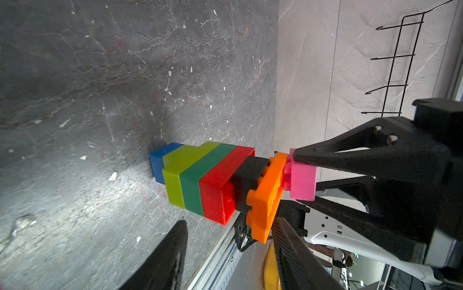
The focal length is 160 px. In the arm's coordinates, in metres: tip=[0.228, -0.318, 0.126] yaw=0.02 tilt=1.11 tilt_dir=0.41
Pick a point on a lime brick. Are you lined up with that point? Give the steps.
Lime brick: at (175, 176)
Spot straight below the gripper: (122, 191)
Gap right in the picture: about 0.009 m
Gap up in the picture: about 0.020 m
Picture right, in the arm's axes = (cos(yaw), sin(yaw)) = (cos(0.02), sin(0.02)) = (1.000, 0.020)
Picture up, in the arm's axes = (-sin(yaw), cos(yaw)) = (-0.020, 1.000)
Move = gap right * picture right + gap up * picture up = 0.009 * (1.000, 0.020) + 0.020 * (-0.020, 1.000) = (0.009, 0.020) m
Goal = tip + move = (0.228, -0.318) + (0.009, 0.020) = (0.237, -0.298) m
Distance to move = sqrt(0.009^2 + 0.020^2) = 0.022 m
Lined up (within 0.02 m)? 0.022 >= 0.02, so no
